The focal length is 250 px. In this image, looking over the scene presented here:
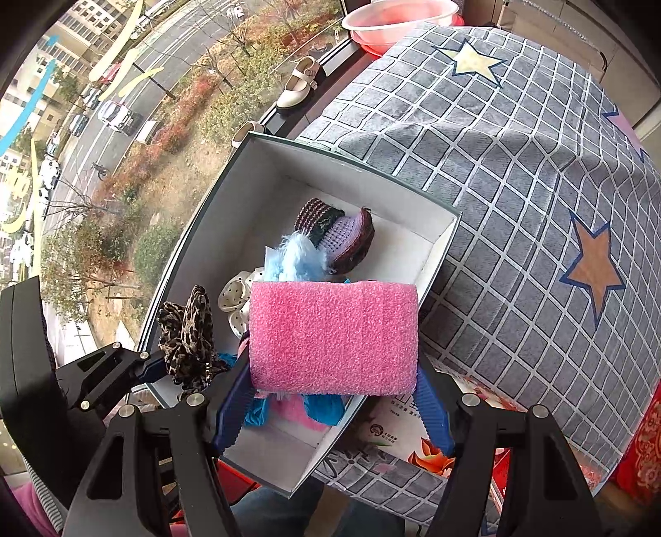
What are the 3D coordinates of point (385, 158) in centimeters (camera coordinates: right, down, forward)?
(6.1, -14.6, 27.0)

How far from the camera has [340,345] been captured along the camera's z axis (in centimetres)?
9.7

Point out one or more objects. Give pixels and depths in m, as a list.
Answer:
- pink foam block [334, 337]: 0.098 m
- purple knitted pouch [343, 236]: 0.229 m

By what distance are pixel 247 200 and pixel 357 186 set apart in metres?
0.12

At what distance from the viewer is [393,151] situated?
10.44 inches

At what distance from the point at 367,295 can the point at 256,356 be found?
2.02 inches

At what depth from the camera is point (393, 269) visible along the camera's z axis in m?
0.26

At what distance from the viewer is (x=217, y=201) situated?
0.21 m

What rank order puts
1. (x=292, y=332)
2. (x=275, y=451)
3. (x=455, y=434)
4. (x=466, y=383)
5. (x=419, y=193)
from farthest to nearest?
(x=275, y=451) > (x=466, y=383) > (x=419, y=193) > (x=292, y=332) > (x=455, y=434)

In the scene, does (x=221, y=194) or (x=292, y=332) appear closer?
(x=292, y=332)

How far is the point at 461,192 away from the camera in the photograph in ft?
0.83

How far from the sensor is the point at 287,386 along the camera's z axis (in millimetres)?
96

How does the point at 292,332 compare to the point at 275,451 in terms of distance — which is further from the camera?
the point at 275,451

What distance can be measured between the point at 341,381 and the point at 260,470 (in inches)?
7.25

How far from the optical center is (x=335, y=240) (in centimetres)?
23.0

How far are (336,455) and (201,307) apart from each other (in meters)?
0.24

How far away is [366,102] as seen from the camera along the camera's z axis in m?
0.28

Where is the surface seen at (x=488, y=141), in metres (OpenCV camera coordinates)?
(0.186, -0.169, 0.228)
